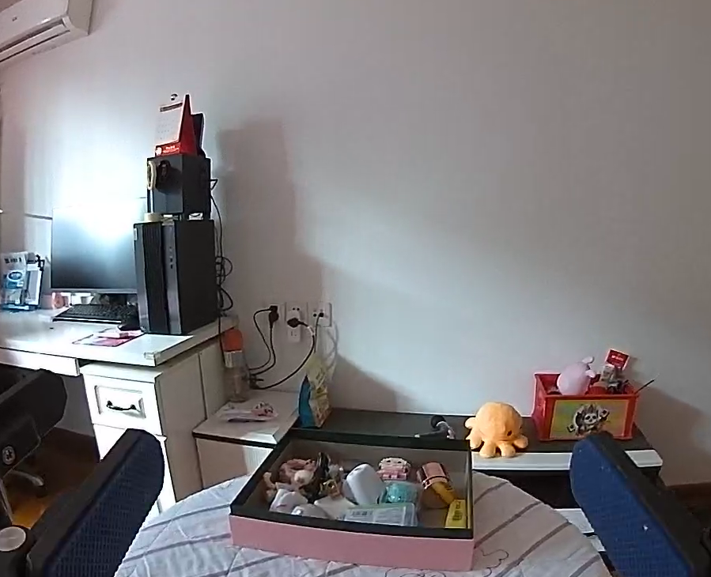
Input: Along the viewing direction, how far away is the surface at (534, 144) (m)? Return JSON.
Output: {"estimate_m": 1.546}
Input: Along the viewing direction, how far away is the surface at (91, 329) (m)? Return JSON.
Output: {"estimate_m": 1.568}
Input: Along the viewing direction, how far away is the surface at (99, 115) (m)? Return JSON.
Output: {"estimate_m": 1.868}
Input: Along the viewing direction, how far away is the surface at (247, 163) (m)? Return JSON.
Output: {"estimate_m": 1.749}
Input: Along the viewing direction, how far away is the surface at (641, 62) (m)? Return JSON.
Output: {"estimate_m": 1.424}
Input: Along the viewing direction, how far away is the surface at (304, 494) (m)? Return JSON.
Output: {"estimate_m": 0.582}
